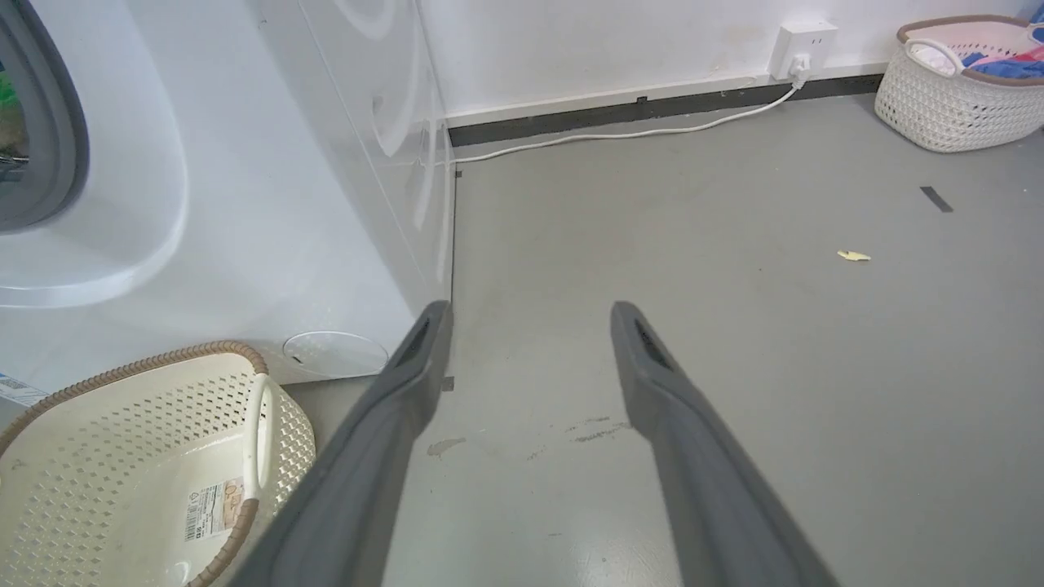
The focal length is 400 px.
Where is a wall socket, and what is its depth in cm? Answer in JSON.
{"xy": [806, 37], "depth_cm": 79.8}
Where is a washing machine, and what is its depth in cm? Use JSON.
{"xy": [226, 156], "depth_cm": 28.1}
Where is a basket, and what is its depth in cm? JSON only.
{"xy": [157, 459], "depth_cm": 51.4}
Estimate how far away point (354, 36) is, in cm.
36.6
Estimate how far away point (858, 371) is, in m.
0.524
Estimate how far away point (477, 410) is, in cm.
54.4
